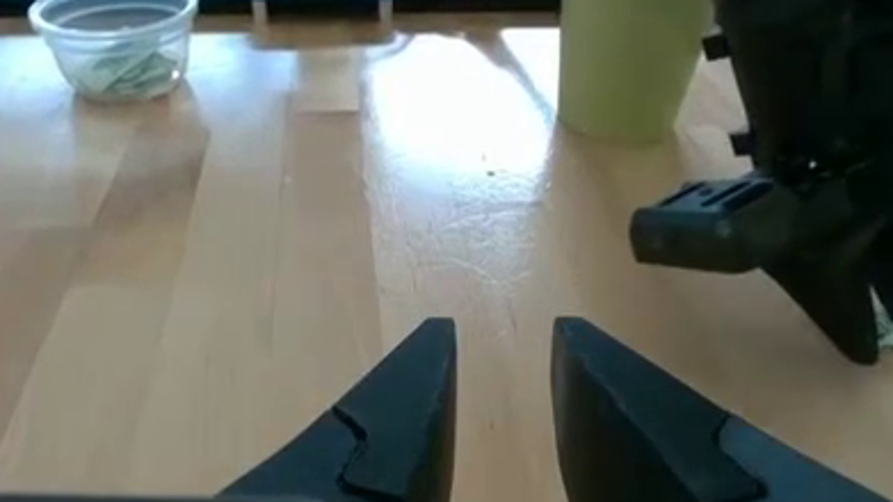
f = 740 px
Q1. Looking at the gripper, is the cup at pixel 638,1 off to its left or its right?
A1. right

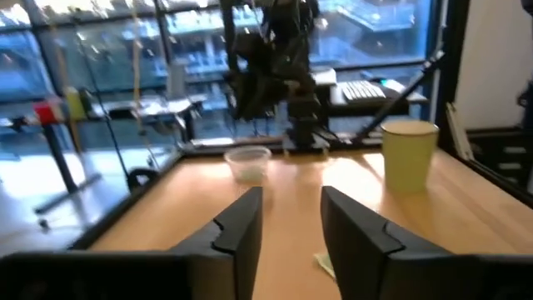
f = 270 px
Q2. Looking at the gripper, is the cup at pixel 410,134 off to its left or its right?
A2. right

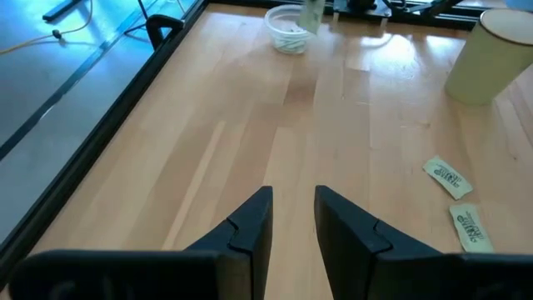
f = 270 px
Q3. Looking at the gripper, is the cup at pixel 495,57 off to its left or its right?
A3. right

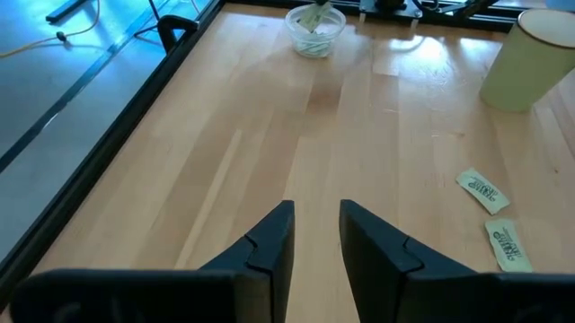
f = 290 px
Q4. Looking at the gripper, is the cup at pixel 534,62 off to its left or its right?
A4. right

